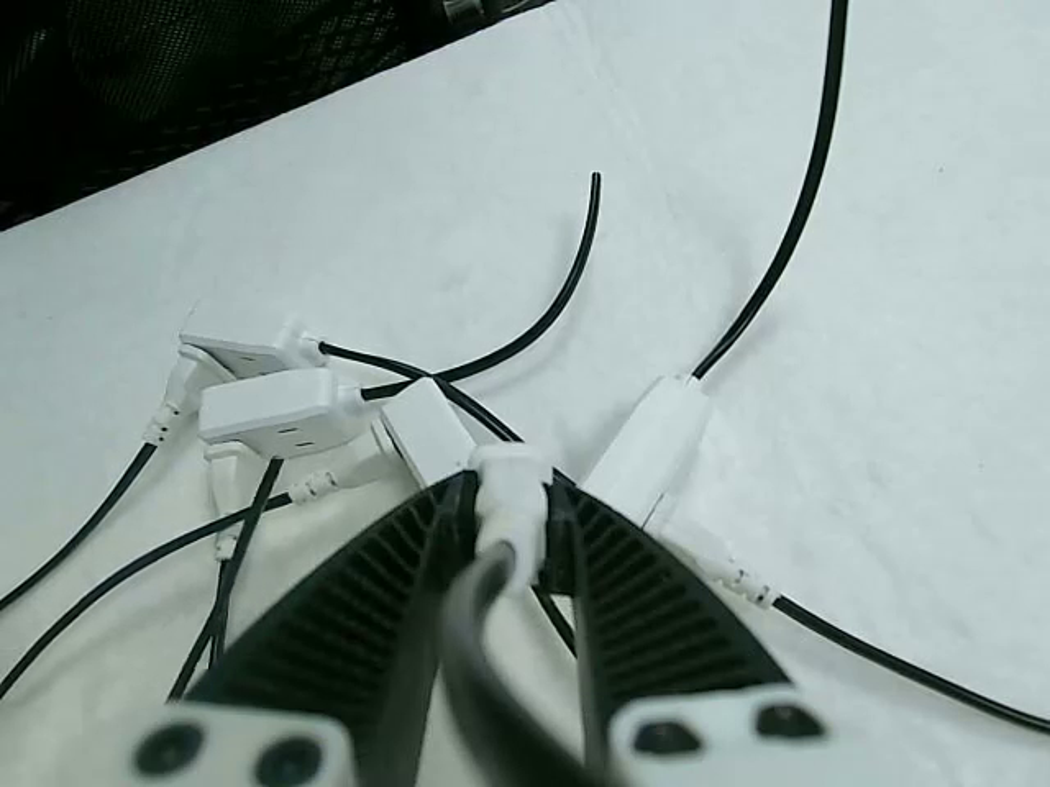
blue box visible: N
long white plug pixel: x=655, y=448
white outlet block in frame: Y
